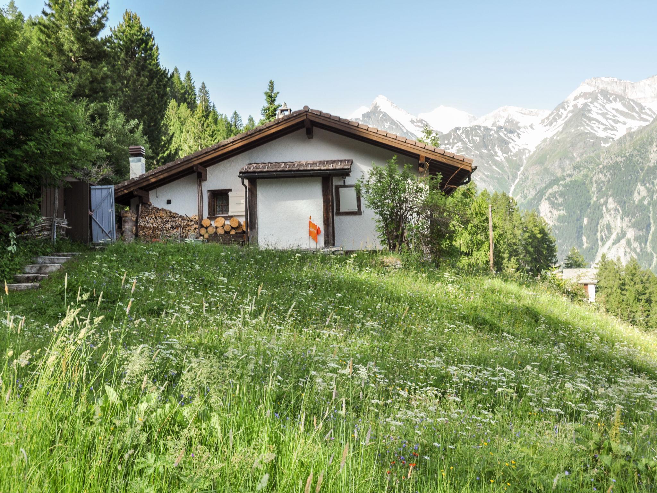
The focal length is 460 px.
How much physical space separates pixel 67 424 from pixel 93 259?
10.9 metres

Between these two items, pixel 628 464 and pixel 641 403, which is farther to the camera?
pixel 641 403

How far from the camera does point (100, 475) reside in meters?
2.29

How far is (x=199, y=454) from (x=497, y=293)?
1204 cm

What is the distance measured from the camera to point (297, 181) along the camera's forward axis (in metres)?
17.8

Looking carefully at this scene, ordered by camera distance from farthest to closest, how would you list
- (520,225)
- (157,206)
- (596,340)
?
(520,225) → (157,206) → (596,340)

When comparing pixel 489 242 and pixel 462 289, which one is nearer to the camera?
pixel 462 289

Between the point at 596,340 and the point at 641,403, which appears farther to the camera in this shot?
the point at 596,340

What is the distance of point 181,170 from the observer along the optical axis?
19562 millimetres

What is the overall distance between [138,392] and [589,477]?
3.35 meters

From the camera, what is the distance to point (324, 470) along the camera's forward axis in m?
1.88

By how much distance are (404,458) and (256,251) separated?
38.5ft

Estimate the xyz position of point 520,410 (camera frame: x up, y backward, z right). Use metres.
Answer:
(-1.78, -4.97, 2.08)

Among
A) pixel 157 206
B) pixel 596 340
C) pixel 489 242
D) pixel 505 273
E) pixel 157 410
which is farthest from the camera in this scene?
pixel 489 242

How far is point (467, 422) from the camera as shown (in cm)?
420

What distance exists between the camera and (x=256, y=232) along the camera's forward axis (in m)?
17.9

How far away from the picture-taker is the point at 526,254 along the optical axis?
7750 cm

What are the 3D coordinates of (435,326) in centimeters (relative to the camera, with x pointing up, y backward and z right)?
(-161, -923, 216)

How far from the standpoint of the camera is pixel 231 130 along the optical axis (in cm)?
5681

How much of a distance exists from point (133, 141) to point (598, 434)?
3060 cm

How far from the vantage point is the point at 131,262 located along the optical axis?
11938mm

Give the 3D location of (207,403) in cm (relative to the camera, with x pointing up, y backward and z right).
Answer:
(-118, -343, -91)

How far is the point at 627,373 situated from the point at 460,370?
4.34 meters
